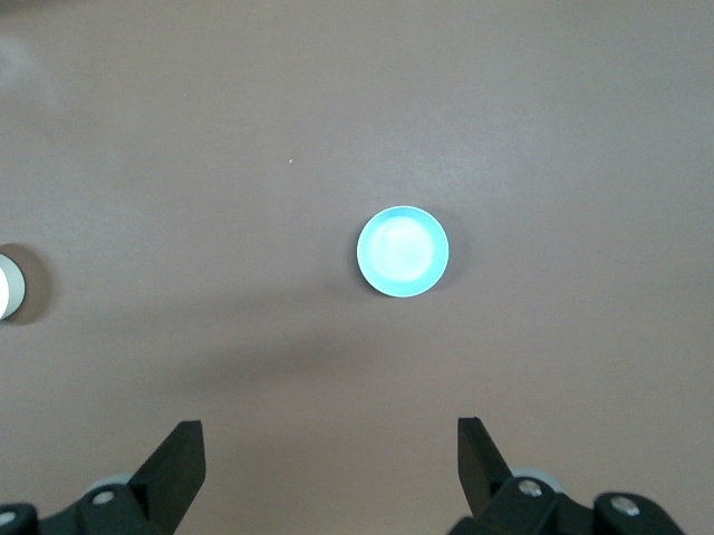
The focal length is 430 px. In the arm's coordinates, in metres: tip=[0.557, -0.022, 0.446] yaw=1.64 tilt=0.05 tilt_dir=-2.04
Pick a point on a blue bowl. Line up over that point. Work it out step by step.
Blue bowl: pixel (403, 253)
Where the gripper would land: (362, 282)
Gap right in the image ~ 0.056 m
Gap up in the image ~ 0.041 m
Image right, in the arm's axes = (cos(yaw), sin(yaw)) = (cos(1.64), sin(1.64)) = (-0.069, 0.998)
Image up, in the arm's axes = (-sin(yaw), cos(yaw)) = (-0.998, -0.069)
Move = gap right * image right + gap up * image up = 0.056 * (-0.069, 0.998) + 0.041 * (-0.998, -0.069) = (-0.045, 0.053) m
New position = tip + move = (0.557, -0.022) + (-0.045, 0.053) = (0.512, 0.031) m
Length of the move = sqrt((-0.045)**2 + 0.053**2) = 0.070 m
Already lined up (within 0.02 m)? 0.070 >= 0.02, so no
